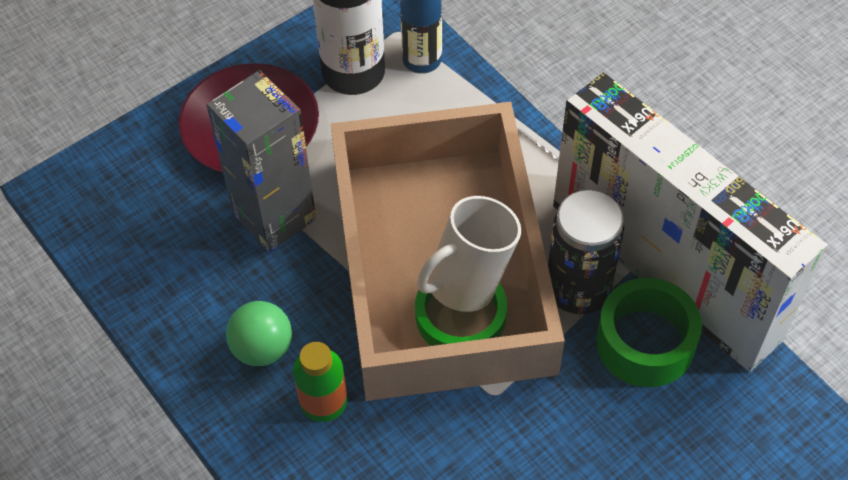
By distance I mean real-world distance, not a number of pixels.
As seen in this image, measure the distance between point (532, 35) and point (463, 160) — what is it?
1.18m

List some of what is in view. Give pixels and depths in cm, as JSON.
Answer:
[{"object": "mug", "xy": [466, 263], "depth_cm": 130.1}, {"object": "box", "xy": [263, 159], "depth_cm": 131.3}]

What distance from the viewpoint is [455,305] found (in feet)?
4.42

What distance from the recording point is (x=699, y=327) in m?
1.33

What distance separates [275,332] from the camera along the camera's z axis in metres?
1.33

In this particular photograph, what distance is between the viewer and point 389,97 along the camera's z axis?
1557 mm

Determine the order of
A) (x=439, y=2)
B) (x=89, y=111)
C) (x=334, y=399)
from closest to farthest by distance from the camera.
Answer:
(x=334, y=399)
(x=439, y=2)
(x=89, y=111)

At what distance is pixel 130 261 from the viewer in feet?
4.73

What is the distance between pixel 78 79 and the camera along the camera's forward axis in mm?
2582

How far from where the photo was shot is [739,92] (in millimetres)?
2544

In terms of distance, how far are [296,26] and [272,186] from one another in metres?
0.33

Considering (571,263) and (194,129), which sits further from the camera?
(194,129)

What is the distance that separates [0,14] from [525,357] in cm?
175.6

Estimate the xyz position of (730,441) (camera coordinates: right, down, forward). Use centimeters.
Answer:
(30.6, 20.1, 132.1)

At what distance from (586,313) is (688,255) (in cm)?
13.6

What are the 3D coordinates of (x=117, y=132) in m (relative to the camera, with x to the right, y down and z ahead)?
(-0.355, -0.125, 1.536)

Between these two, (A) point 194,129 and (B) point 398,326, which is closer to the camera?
(B) point 398,326

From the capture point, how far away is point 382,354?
1.29m
